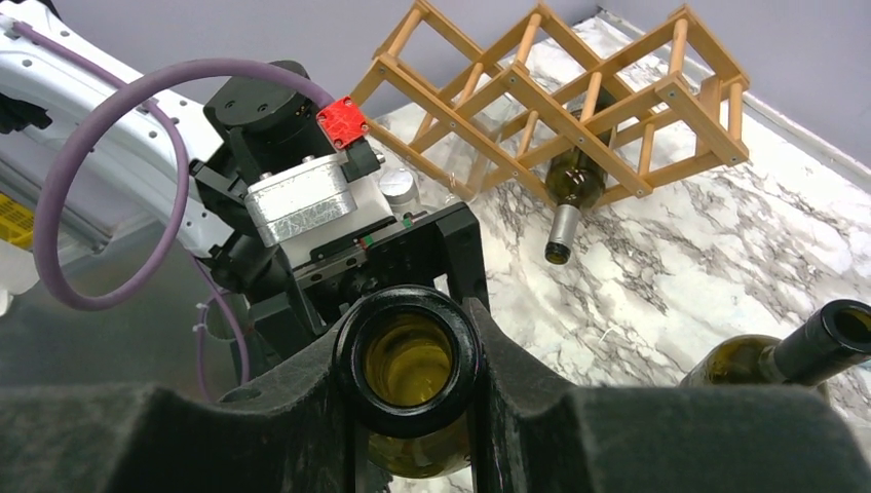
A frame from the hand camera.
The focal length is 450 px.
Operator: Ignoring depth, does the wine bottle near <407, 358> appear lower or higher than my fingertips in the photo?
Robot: Lower
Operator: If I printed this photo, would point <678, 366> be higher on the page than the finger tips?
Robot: No
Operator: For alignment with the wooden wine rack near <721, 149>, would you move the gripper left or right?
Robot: Right
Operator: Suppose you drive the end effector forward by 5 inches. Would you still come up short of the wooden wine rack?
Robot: Yes
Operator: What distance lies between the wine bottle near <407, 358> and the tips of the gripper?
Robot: 1.0 inches
